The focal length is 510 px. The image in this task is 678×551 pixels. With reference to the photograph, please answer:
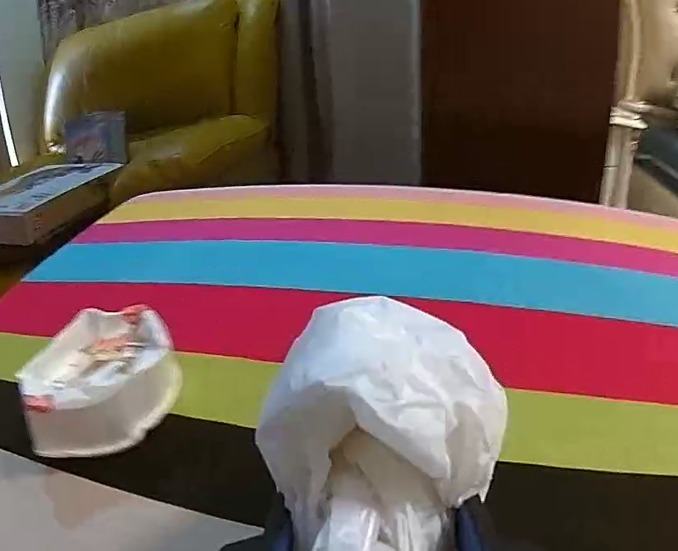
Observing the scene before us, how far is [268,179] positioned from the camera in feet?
4.707

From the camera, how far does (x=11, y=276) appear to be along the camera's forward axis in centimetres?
92.2

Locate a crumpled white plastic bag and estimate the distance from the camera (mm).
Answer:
(382,428), 94 mm

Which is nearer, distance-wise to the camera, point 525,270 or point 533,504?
point 533,504

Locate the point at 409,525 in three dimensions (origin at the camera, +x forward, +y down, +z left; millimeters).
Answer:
(92, 50, -14)

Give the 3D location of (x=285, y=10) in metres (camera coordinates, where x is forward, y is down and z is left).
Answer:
(1.467, -0.863, 0.182)

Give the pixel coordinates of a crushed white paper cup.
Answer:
[99,383]

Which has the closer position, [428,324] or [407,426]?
[407,426]

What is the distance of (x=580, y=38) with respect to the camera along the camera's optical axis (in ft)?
1.844

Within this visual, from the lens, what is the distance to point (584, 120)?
2.014 feet

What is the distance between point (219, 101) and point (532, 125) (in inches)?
39.16

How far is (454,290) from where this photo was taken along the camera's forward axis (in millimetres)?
275

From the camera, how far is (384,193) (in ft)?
1.367

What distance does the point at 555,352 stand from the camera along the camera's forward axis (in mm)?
220

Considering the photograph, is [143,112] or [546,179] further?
[143,112]

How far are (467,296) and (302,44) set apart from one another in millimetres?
1495

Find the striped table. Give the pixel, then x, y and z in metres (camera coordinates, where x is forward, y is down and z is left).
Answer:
(628, 346), at (0.220, 0.030, -0.143)

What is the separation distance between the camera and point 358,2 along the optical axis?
1.302 metres

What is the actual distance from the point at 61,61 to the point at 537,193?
154.2 centimetres

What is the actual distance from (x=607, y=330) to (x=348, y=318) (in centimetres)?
18.3
